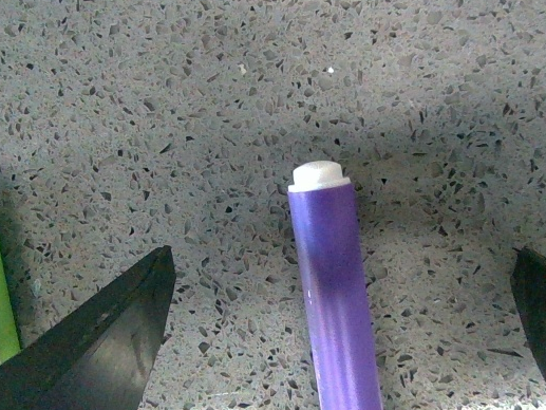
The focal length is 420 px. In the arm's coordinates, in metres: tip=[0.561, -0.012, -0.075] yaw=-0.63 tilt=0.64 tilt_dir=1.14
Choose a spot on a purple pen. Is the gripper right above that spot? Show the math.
Purple pen: pixel (322, 196)
Where the gripper would land: (336, 265)
Offset right in the image: about -0.003 m
Offset up in the image: about 0.016 m
Image right, in the arm's axes = (cos(yaw), sin(yaw)) = (cos(-0.63), sin(-0.63)) = (0.808, -0.589)
Image up, in the arm's axes = (-sin(yaw), cos(yaw)) = (0.589, 0.808)
Move = offset right * image right + offset up * image up = -0.003 * (0.808, -0.589) + 0.016 * (0.589, 0.808) = (0.007, 0.015) m
Goal = tip + move = (0.561, -0.012) + (0.007, 0.015) = (0.568, 0.003) m
Length of the move = sqrt(0.007^2 + 0.015^2) = 0.017 m
Lined up (within 0.02 m)? 0.017 < 0.02, so yes
